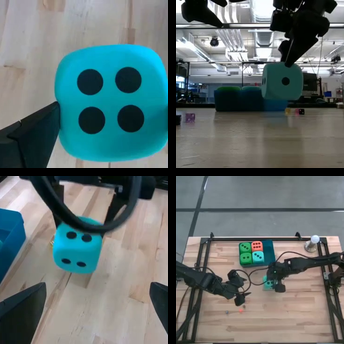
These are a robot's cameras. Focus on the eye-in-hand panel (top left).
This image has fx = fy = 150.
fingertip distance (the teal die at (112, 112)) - 0.4 in.
